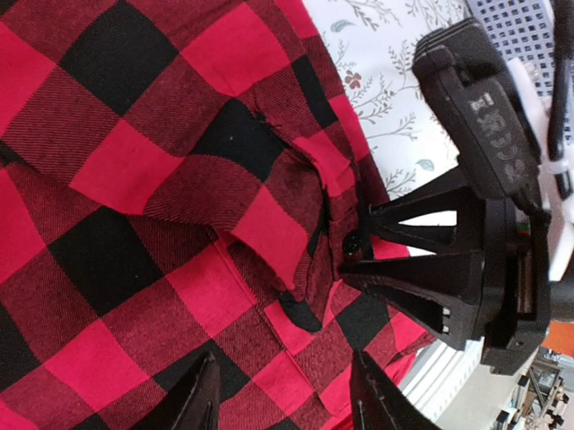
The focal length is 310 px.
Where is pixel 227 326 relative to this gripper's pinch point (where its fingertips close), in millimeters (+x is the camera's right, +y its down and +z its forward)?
(-29, 6, 51)

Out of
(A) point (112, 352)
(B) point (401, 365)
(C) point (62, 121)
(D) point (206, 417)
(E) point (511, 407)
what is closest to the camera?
(D) point (206, 417)

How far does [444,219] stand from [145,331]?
0.751 ft

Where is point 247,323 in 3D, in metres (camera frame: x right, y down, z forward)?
(-0.019, 0.059, 0.151)

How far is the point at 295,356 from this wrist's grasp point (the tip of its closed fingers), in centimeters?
7.8

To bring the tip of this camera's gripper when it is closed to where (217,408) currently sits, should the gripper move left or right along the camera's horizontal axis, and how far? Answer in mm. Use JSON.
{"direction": "left", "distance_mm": 23}

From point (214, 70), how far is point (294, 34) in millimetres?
43

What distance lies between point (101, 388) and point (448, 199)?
19.8cm

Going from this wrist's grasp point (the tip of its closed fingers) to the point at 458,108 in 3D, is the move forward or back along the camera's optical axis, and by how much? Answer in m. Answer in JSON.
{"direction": "back", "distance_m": 0.028}

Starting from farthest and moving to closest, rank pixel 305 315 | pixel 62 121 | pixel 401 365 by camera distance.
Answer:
pixel 401 365
pixel 305 315
pixel 62 121

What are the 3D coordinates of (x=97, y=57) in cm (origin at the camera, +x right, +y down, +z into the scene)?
(-7.5, -6.2, 9.7)

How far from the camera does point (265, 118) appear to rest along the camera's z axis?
0.138m

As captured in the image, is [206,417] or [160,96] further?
[160,96]

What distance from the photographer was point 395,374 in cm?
21.2

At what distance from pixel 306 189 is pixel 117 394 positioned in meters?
0.139

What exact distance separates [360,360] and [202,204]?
0.074m

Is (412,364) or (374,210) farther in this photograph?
(412,364)

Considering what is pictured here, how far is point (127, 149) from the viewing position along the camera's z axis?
11.3cm

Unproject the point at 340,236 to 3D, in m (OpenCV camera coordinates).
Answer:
(0.029, 0.013, 0.155)

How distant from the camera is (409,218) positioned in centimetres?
15.7

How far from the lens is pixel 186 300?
13.3cm

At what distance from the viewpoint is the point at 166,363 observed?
131 mm

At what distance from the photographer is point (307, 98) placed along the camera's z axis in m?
0.146

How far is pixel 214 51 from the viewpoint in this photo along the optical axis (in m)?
0.123

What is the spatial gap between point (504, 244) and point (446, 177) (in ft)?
0.170

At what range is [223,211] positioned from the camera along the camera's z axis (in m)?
0.101

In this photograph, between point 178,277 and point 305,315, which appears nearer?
point 178,277
